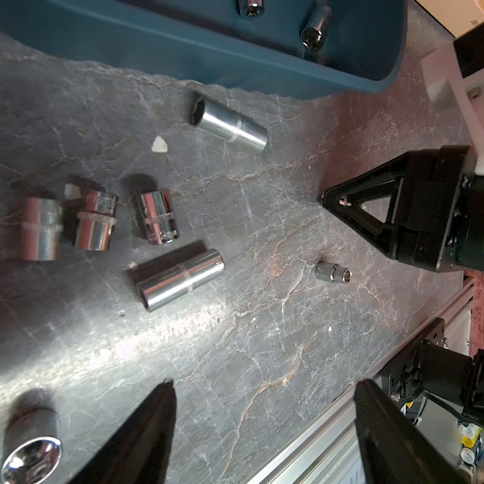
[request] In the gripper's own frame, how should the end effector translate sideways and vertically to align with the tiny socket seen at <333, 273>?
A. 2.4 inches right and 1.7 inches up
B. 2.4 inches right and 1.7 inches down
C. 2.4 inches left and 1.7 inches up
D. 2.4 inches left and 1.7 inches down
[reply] B.
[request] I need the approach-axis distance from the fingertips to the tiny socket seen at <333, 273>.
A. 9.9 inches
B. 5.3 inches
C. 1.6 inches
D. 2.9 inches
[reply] B.
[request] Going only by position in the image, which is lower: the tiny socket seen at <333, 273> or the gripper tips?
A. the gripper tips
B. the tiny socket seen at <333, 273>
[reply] A.
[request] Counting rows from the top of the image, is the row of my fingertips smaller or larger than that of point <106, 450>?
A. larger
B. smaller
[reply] B.
